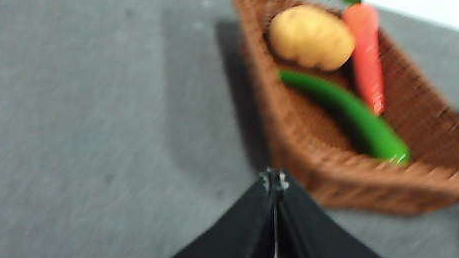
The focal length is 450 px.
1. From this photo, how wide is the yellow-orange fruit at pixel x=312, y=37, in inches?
I'd say 3.6 inches.
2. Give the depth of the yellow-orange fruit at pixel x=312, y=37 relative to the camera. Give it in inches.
Maybe 17.9 inches.
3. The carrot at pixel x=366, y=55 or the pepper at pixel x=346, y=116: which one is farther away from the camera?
The carrot is further.
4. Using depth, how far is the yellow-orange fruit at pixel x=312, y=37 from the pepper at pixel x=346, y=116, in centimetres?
~9.7 centimetres
